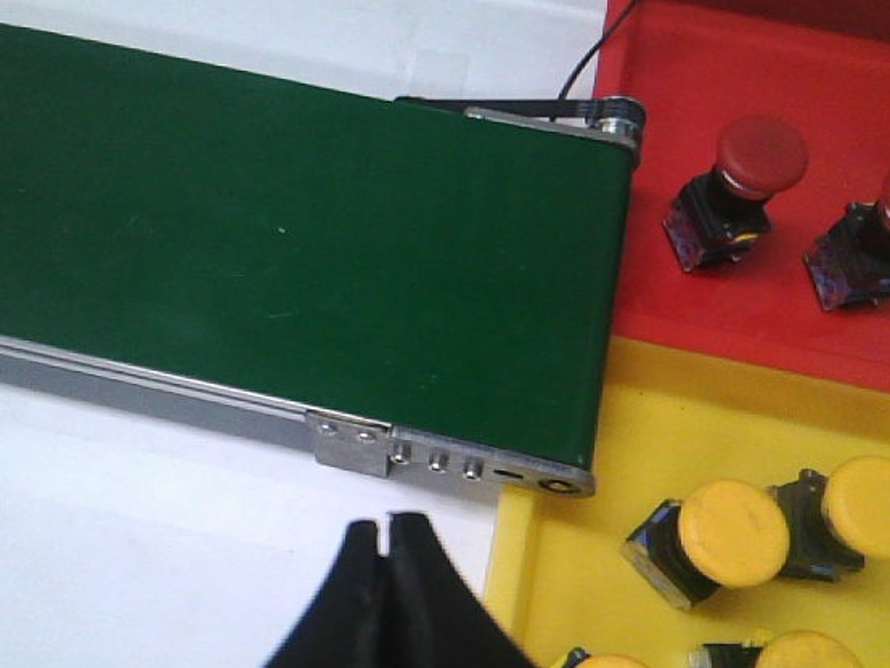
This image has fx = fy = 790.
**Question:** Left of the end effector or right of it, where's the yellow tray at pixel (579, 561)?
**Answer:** right

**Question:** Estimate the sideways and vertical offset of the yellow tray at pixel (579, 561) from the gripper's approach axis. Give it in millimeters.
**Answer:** right 83 mm, down 133 mm

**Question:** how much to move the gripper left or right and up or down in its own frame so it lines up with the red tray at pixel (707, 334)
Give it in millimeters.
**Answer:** right 142 mm, down 42 mm

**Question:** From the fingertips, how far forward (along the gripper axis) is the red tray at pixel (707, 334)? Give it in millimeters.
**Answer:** ~241 mm

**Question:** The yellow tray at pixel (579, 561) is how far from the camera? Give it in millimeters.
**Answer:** ~349 mm

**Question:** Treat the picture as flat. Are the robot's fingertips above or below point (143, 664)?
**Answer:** above

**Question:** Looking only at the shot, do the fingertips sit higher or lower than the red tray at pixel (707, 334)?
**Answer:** lower

